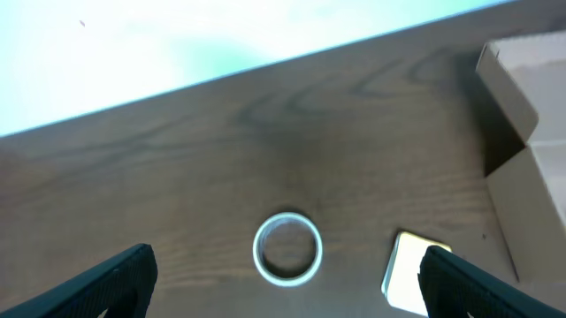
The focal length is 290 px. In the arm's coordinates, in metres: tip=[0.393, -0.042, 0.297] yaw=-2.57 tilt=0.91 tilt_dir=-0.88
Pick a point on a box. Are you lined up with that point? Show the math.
Box: at (522, 65)
Spot straight below the gripper: (317, 288)
Gap right in the image ~ 0.281 m
Gap up in the image ~ 0.265 m
Image right, in the arm's axes = (cos(yaw), sin(yaw)) = (cos(-2.57), sin(-2.57)) = (-0.841, -0.541)
Image up, in the arm's axes = (-sin(yaw), cos(yaw)) = (0.541, -0.841)
Move = gap right * image right + gap up * image up = 0.281 * (-0.841, -0.541) + 0.265 * (0.541, -0.841) = (-0.093, -0.375) m
Goal = tip + move = (0.393, -0.042) + (-0.093, -0.375) = (0.300, -0.417) m
Length of the move = sqrt((-0.093)**2 + (-0.375)**2) = 0.386 m
Lined up (within 0.02 m)? 0.386 >= 0.02, so no
